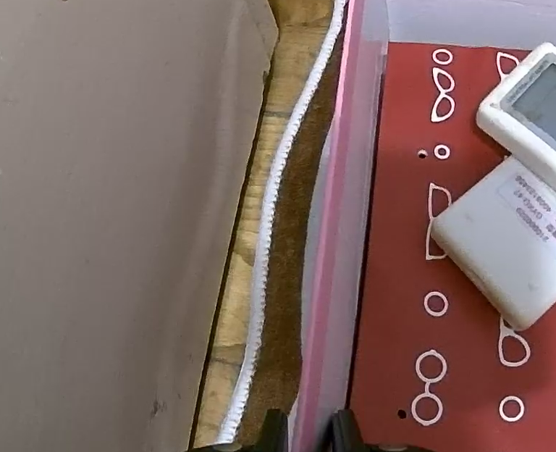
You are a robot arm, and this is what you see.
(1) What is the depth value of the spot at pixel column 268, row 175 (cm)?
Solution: 27.7 centimetres
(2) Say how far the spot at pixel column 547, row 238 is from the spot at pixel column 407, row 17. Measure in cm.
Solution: 13.3 centimetres
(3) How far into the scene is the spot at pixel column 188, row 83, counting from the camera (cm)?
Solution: 21.9 centimetres
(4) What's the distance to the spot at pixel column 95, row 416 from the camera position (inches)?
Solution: 6.7 inches
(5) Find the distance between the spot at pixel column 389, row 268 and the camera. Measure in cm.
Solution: 21.3 centimetres
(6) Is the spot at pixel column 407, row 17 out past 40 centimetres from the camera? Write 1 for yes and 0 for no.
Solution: 0
